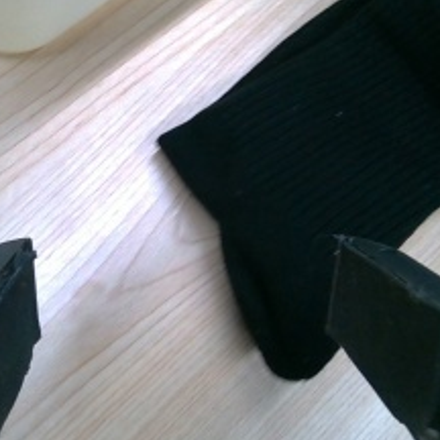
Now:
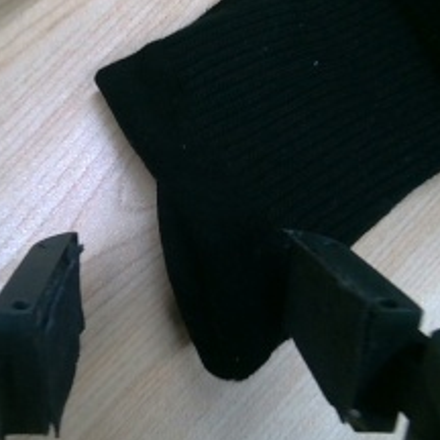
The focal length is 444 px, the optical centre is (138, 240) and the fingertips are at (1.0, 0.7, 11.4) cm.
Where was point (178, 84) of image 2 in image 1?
[228, 143]
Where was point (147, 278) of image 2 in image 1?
[201, 297]
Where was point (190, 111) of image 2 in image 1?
[237, 162]
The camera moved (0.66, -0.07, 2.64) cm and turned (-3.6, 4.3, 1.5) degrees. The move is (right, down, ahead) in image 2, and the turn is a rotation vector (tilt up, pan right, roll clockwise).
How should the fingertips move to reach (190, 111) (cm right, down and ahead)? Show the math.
Same point in image 1: (237, 162)
Lens distortion: small
With the camera's turn undone = (237, 162) rotated by (3.6, -4.3, -1.5) degrees = (201, 132)
Disparity in y = 132 - 111 = 21 px
Pixels from centre = 132 - 240 = -108 px
Depth = (focal length * move down - pixels from centre * move ahead) / disparity = (444 * (-0.07) - (-108) * 2.64) / 21 = (-31.08 - (-285.12)) / 21 = 254.04 / 21 = 12.1 cm
Right of the camera = (x - centre x) * depth / focal length = (190 - 138) * 12.1 / 444 = 1.4 cm
Down from the camera = (y - centre y) * depth / focal length = (111 - 240) * 12.1 / 444 = -3.5 cm
From the fingertips = (right, down, depth) - fingertips = (1.4, -3.5, 12.1) - (1.0, 0.7, 11.4) = (0.4, -4.2, 0.7) cm
If I closed now, would that point be between the fingertips? no
